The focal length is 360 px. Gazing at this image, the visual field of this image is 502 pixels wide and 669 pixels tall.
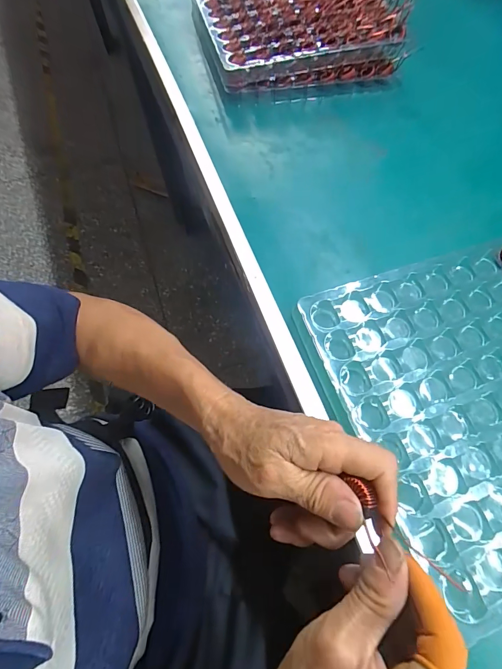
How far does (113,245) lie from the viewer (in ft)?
4.328

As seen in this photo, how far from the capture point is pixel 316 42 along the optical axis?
0.476m

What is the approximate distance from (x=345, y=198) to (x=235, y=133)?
0.610 feet

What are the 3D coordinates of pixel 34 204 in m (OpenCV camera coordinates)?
(-0.769, -0.480, 1.349)

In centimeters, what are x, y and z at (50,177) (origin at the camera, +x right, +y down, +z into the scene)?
(-75.8, -61.4, 142.9)

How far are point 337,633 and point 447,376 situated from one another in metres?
0.229

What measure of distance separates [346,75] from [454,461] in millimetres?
561

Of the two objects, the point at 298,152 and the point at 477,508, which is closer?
the point at 477,508

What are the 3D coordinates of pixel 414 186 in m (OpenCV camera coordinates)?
(0.224, -0.204, 0.460)

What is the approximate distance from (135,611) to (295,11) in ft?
2.539

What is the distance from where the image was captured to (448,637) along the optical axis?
164 mm

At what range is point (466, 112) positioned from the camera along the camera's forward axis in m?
0.514

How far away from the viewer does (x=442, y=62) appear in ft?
1.735

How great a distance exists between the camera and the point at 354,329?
340 mm

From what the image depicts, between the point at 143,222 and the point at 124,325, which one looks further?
the point at 143,222

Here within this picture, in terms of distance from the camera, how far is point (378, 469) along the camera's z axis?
0.669ft

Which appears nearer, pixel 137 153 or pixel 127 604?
pixel 127 604

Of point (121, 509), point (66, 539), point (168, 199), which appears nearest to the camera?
point (66, 539)

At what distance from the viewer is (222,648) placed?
38.1 cm

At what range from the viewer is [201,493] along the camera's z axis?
42.8 cm

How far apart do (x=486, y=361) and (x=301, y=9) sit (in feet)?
1.953

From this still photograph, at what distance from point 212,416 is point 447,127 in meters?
0.557

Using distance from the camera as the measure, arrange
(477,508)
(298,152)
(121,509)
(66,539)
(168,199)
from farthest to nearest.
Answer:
(168,199), (298,152), (121,509), (477,508), (66,539)
